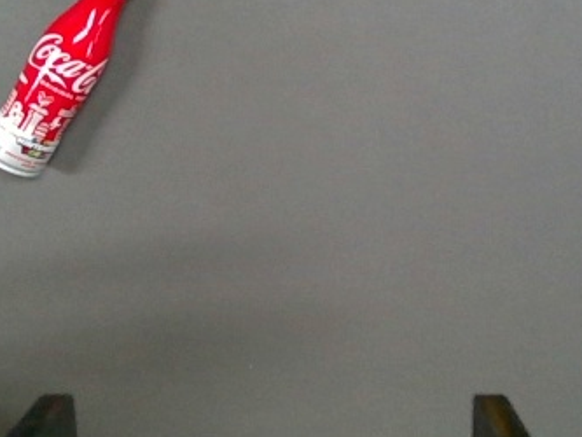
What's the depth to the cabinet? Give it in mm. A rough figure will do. I'd need a view that shows the cabinet, and this one doesn't.
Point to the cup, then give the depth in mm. I'd need a view that shows the cup, and this one doesn't.
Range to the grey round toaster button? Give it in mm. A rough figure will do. I can't find the grey round toaster button in this picture.
